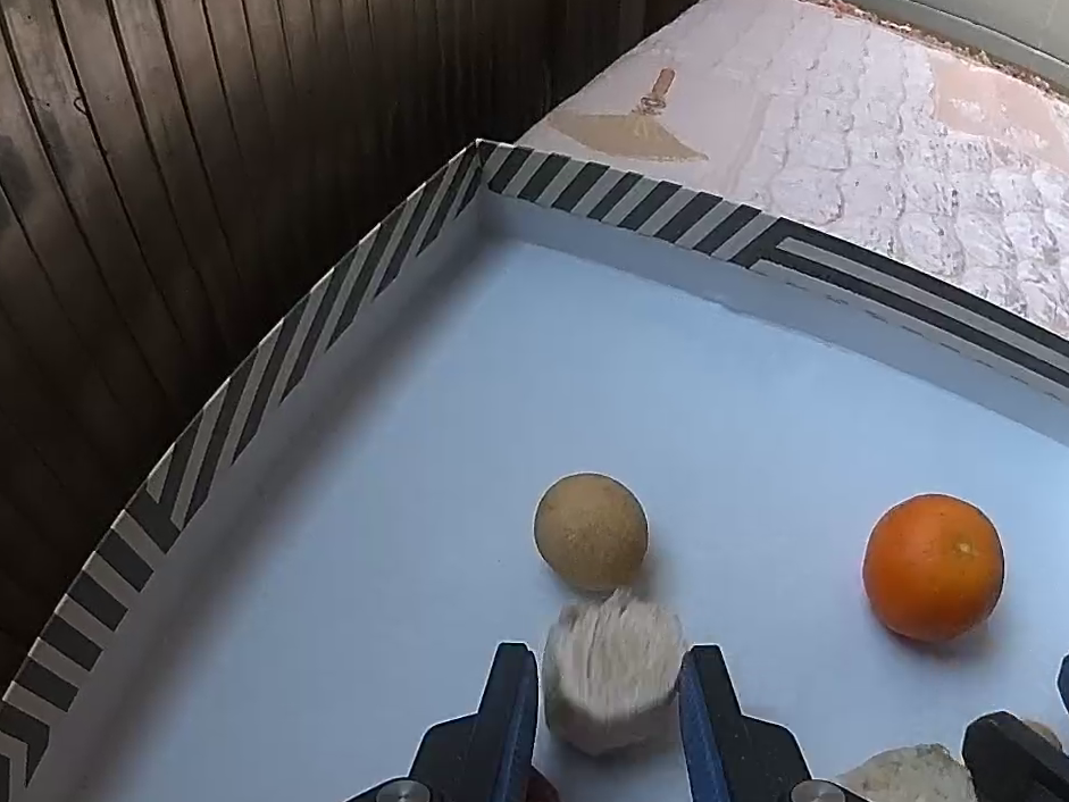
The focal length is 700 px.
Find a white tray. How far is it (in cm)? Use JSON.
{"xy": [728, 352], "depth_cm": 20.0}
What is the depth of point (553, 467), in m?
0.175
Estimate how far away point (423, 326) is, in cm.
19.8
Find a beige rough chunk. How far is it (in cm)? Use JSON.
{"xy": [611, 670], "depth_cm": 12.9}
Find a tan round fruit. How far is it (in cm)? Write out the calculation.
Pixel: (592, 531)
Edges: (534, 535), (649, 535)
Apparent size = 649 - 534 = 115 px
Physical size: about 2.4 cm
Depth = focal length * physical size / apparent size = 700 * 2.4 / 115 = 14.6 cm
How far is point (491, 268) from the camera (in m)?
0.215
